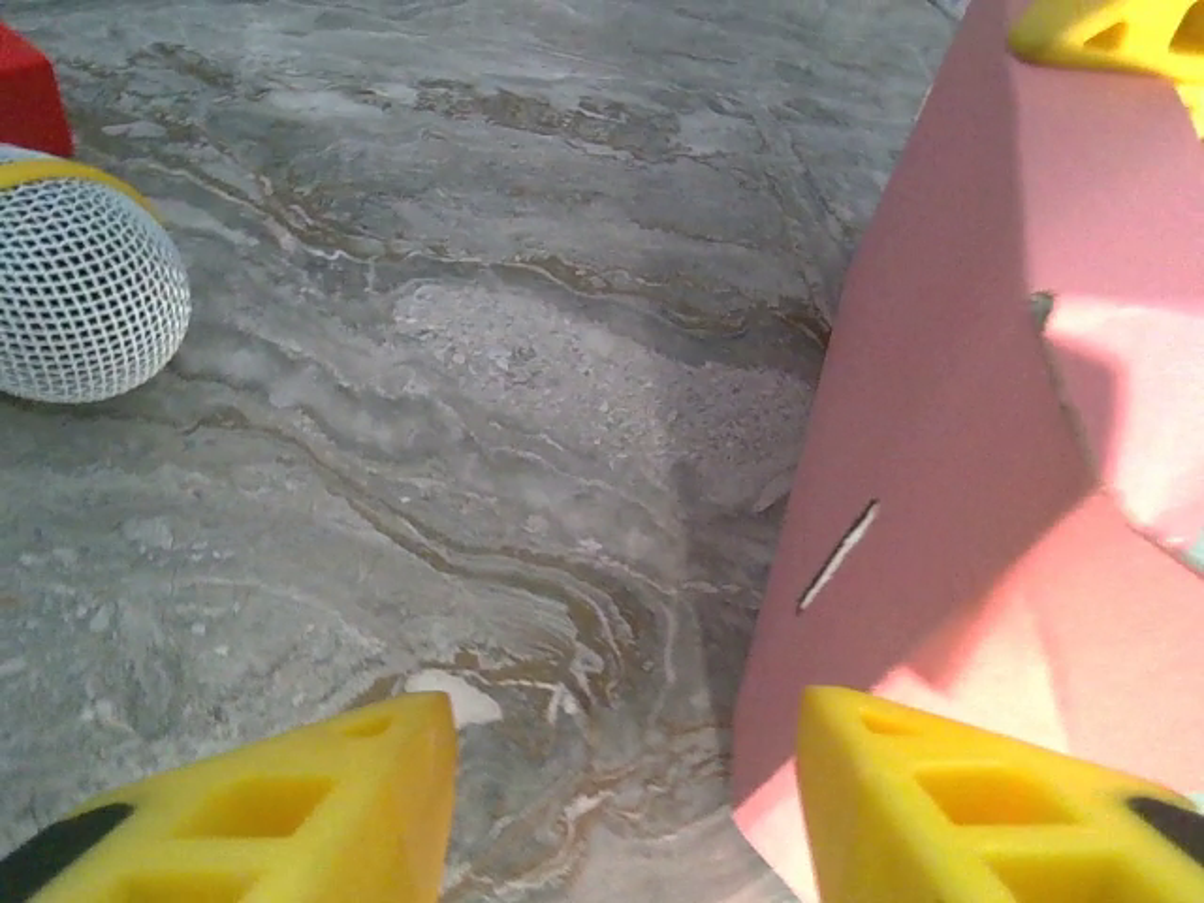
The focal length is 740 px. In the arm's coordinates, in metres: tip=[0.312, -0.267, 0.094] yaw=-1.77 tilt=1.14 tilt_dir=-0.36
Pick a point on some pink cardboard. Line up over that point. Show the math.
Pink cardboard: at (1001, 601)
Spot straight below the gripper: (493, 844)
Offset right in the picture: about 0.039 m
Offset up in the picture: about 0.011 m
Picture right, in the arm's axes = (cos(yaw), sin(yaw)) = (cos(-1.77), sin(-1.77)) = (-0.198, -0.980)
Picture up, in the arm's axes = (-sin(yaw), cos(yaw)) = (0.980, -0.198)
Move = offset right * picture right + offset up * picture up = 0.039 * (-0.198, -0.980) + 0.011 * (0.980, -0.198) = (0.003, -0.040) m
New position = tip + move = (0.312, -0.267) + (0.003, -0.040) = (0.315, -0.307) m
Distance to move = sqrt(0.003^2 + (-0.040)^2) = 0.040 m
Lined up to begin with (within 0.02 m)? 0.040 >= 0.02, so no
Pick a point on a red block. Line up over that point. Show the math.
Red block: at (31, 104)
Spot straight below the gripper: (493, 844)
Offset right in the picture: about -0.149 m
Offset up in the picture: about 0.162 m
Picture right, in the arm's axes = (cos(yaw), sin(yaw)) = (cos(-1.77), sin(-1.77)) = (-0.198, -0.980)
Picture up, in the arm's axes = (-sin(yaw), cos(yaw)) = (0.980, -0.198)
Move = offset right * picture right + offset up * picture up = -0.149 * (-0.198, -0.980) + 0.162 * (0.980, -0.198) = (0.188, 0.114) m
New position = tip + move = (0.312, -0.267) + (0.188, 0.114) = (0.500, -0.153) m
Distance to move = sqrt(0.188^2 + 0.114^2) = 0.220 m
Lined up to begin with (within 0.02 m)? 0.220 >= 0.02, so no
